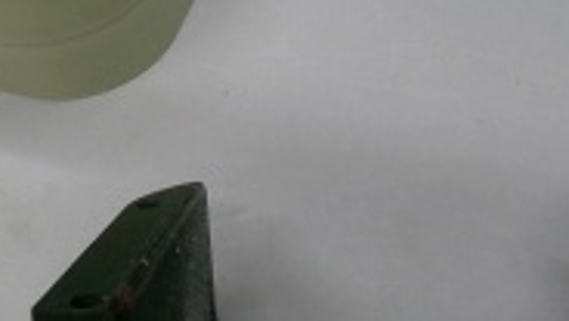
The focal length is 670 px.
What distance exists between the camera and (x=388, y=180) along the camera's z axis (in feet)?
0.380

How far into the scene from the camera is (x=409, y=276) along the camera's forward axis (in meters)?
0.106

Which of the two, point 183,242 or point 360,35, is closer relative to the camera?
point 183,242

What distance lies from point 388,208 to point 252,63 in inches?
1.61

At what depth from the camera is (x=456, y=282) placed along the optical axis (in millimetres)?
104

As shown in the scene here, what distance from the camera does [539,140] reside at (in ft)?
0.385

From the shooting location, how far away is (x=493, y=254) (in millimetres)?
106

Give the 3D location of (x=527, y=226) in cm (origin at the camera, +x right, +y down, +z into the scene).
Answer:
(4.1, 1.1, 10.8)

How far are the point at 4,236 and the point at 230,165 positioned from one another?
0.128 ft

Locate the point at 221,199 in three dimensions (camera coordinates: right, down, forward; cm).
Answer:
(-1.0, 0.7, 11.7)

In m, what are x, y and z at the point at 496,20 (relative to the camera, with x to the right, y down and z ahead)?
(0.043, -0.028, 0.134)

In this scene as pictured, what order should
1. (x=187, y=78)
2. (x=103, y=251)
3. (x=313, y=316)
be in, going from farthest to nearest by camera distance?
(x=187, y=78) > (x=313, y=316) > (x=103, y=251)

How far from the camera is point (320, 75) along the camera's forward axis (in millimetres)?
130

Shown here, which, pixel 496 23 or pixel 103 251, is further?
pixel 496 23

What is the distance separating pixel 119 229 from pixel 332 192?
0.145 feet

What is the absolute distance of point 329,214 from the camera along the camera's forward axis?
113mm

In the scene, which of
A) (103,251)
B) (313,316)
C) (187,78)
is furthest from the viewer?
(187,78)

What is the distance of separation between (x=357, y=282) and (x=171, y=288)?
0.038m

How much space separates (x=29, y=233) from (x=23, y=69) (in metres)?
0.030

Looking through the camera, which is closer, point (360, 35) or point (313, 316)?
point (313, 316)

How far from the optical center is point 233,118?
0.126m

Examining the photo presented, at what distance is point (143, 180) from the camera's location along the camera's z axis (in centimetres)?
12.0

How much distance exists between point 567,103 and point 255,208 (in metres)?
0.061
